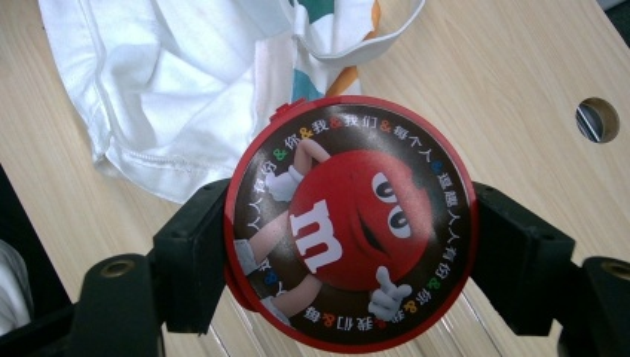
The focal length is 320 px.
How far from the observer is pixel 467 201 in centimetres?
8.2

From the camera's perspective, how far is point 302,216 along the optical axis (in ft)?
0.264

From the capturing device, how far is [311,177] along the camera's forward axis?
0.264ft

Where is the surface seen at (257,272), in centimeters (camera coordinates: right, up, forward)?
(-1.4, -2.4, 8.0)

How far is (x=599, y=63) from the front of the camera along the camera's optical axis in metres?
0.344

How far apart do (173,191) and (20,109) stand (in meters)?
0.190

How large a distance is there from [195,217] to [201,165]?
0.155 meters

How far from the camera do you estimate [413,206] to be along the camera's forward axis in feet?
0.267

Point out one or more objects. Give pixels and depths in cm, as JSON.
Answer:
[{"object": "round red tin", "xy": [346, 223], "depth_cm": 8.0}]

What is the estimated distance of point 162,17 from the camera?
29.9 centimetres

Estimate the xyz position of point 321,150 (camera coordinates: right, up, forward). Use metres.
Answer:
(0.002, 0.007, 0.081)

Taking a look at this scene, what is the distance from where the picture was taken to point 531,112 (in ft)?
1.075

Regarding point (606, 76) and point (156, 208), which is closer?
point (156, 208)

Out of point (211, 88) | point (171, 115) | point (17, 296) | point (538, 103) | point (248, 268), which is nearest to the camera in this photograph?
point (248, 268)

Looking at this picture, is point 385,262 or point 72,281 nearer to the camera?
point 385,262

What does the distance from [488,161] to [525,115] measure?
0.216ft

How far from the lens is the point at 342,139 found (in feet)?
0.265

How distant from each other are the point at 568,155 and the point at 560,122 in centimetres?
3.4
